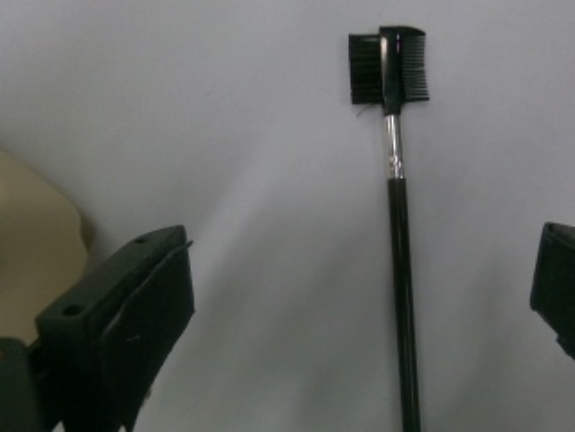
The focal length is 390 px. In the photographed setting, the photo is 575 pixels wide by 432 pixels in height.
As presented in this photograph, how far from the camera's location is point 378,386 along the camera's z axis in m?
0.13

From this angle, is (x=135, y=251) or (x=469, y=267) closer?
(x=135, y=251)

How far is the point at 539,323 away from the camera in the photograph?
0.409 feet

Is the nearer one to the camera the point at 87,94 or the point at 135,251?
the point at 135,251

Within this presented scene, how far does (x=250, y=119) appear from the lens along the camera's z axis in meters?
0.13

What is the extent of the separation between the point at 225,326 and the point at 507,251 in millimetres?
99

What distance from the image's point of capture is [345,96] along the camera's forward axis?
13.0 centimetres

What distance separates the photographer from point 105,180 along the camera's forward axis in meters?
0.14

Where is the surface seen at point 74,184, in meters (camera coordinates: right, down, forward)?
(-0.071, -0.011, 0.138)

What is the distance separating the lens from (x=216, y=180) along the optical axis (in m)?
0.13

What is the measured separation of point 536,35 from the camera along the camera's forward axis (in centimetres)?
12.4

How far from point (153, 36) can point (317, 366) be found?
0.12m

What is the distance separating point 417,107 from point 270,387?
10.7 centimetres

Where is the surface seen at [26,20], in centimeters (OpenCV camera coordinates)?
(-8.7, -6.5, 13.9)

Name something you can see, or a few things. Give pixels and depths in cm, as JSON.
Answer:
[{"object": "handle", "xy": [401, 270], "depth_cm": 12.7}]

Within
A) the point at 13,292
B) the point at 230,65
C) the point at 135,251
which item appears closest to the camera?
the point at 135,251

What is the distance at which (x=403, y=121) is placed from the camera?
128 millimetres

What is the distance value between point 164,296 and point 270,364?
0.06 meters
